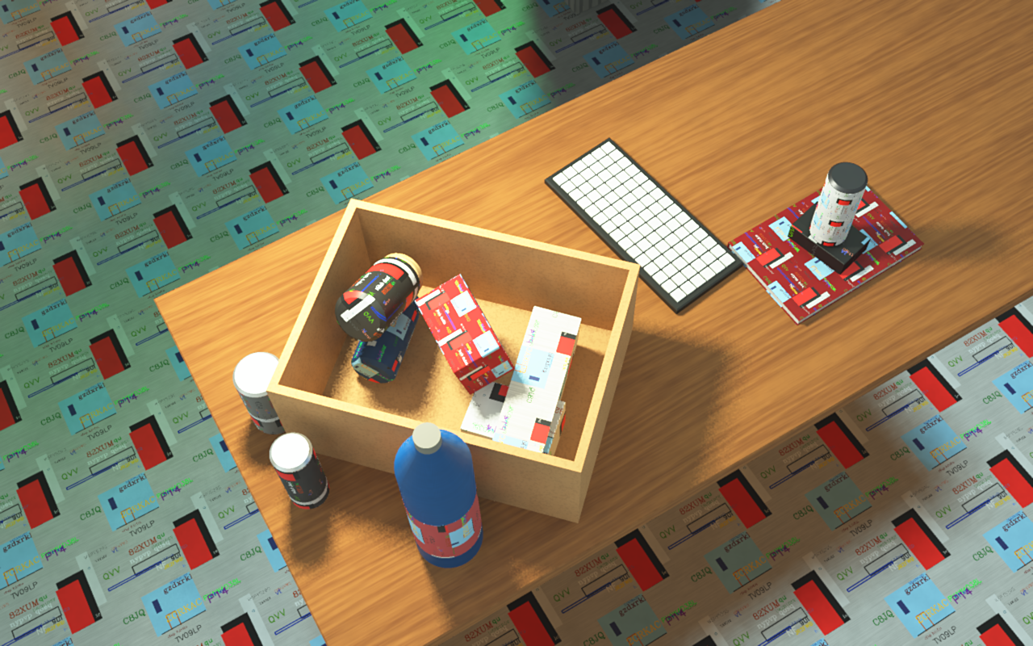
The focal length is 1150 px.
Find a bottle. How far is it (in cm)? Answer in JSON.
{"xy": [440, 495], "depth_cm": 126.2}
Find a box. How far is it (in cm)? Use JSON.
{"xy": [464, 334], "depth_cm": 146.3}
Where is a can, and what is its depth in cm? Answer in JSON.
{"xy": [838, 203], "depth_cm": 155.5}
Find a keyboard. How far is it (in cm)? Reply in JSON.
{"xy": [643, 224], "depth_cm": 170.7}
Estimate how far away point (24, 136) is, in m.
2.79
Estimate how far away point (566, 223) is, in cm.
172.9
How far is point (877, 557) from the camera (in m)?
2.21
